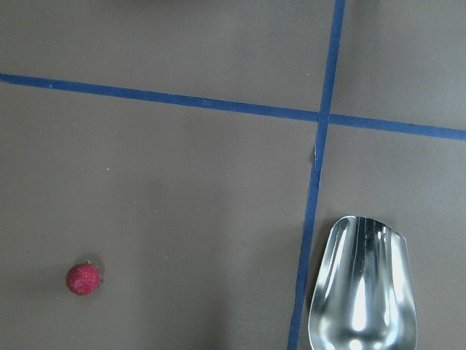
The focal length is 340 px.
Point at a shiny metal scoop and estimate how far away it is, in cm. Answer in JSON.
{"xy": [362, 284], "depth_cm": 32.4}
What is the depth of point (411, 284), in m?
0.328
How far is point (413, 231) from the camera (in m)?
0.338
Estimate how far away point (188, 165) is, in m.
0.347
